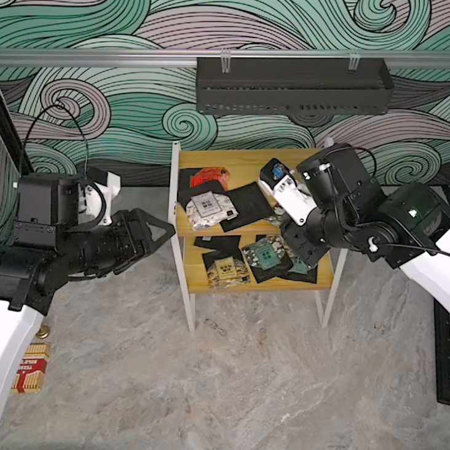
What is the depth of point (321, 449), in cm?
81.0
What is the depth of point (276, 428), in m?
0.835
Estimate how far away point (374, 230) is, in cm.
45.5
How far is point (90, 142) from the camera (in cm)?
115.2
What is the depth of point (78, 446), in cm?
81.5
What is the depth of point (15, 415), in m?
0.849
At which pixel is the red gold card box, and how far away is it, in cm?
(31, 365), 89.1 cm
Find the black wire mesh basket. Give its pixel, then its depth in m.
(232, 85), 0.971 m
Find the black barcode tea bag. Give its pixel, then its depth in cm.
(223, 249), 90.1 cm
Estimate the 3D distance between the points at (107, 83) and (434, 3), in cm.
72.2
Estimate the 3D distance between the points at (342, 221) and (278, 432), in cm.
49.9
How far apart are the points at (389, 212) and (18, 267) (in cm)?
37.9
